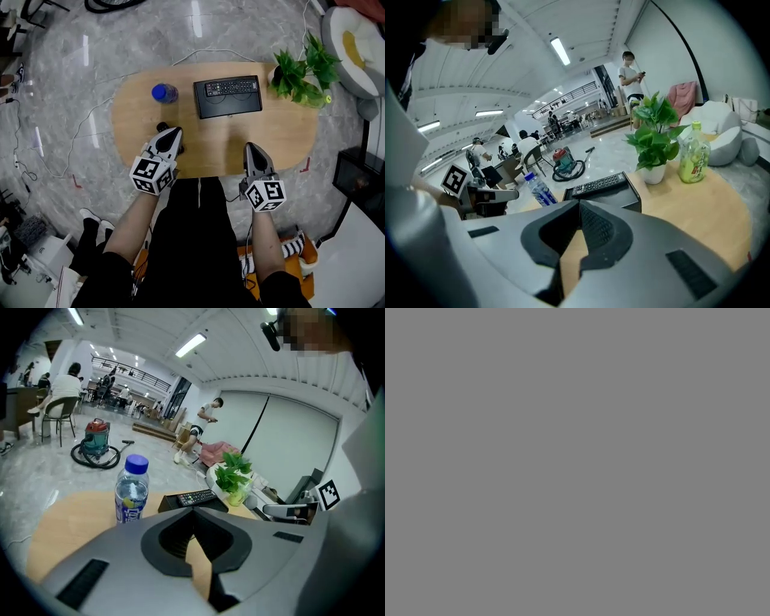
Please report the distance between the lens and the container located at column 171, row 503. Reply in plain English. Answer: Depth: 0.9 feet.
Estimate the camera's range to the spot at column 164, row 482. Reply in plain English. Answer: 3.8 feet.
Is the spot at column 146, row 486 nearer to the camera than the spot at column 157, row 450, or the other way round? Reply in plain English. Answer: It's the spot at column 146, row 486.
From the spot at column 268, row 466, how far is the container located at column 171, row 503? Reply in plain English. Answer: Estimated: 7.1 feet.
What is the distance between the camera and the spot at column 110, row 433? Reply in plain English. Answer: The camera is 5.2 feet from the spot at column 110, row 433.
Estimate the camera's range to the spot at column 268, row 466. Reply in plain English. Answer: I'd say 5.2 feet.
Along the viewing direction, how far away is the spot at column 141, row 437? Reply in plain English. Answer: 7.6 feet from the camera.
